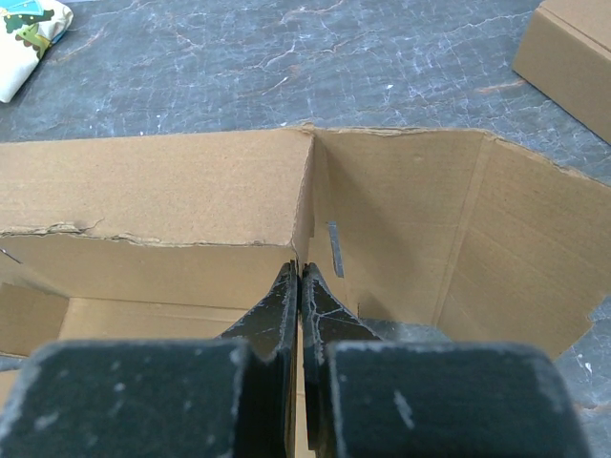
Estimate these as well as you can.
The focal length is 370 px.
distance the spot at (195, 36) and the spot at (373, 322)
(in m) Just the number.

0.397

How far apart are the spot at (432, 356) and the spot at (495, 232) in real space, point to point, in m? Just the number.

0.145

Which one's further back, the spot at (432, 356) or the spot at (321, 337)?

spot at (321, 337)

